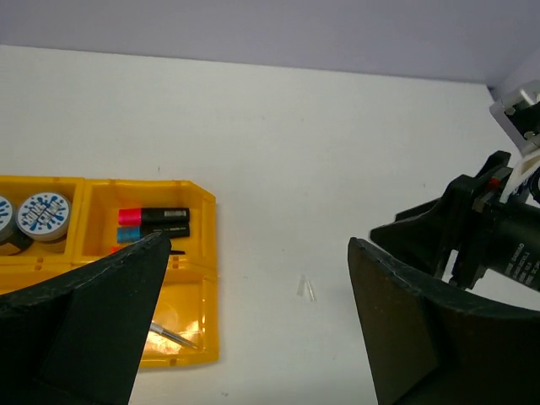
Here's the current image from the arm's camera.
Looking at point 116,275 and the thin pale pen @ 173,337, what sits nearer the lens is point 116,275.
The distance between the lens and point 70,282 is 9 cm.
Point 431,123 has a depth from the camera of 74 cm.
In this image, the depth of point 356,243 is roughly 14 cm.
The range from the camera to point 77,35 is 60 cm.
